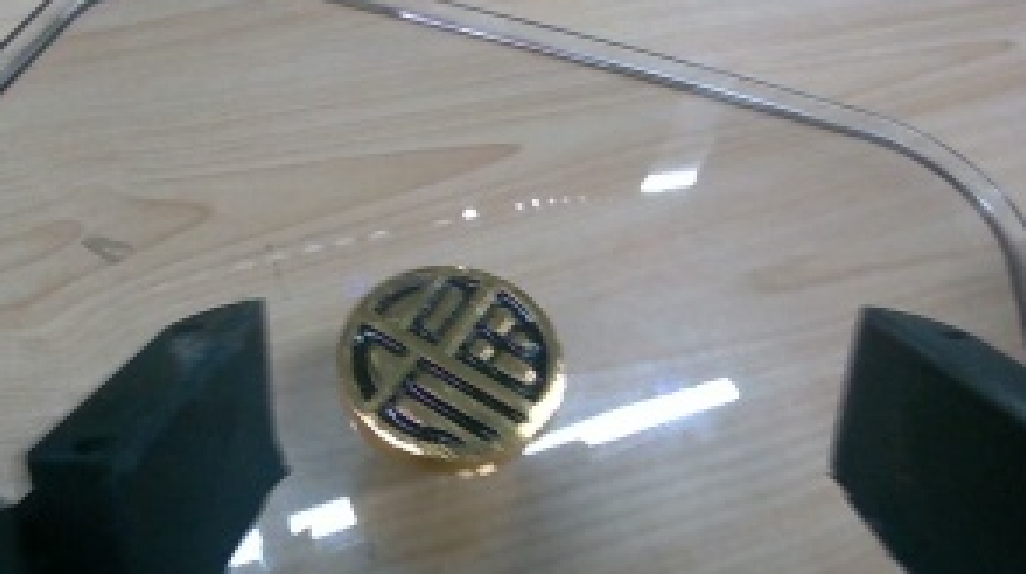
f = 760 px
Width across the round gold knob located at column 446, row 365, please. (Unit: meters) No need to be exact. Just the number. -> 0.03
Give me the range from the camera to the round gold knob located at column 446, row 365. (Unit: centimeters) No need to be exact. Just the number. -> 11
